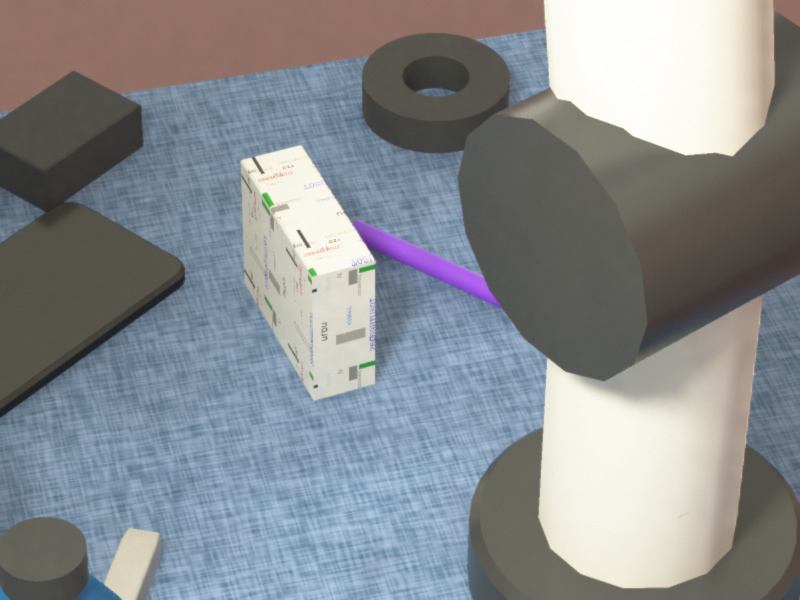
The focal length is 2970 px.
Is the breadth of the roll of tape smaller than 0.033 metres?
no
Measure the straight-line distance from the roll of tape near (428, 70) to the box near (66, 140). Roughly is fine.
Roughly 0.2 metres in a straight line.
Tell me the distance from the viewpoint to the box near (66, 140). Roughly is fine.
Around 1.3 metres.
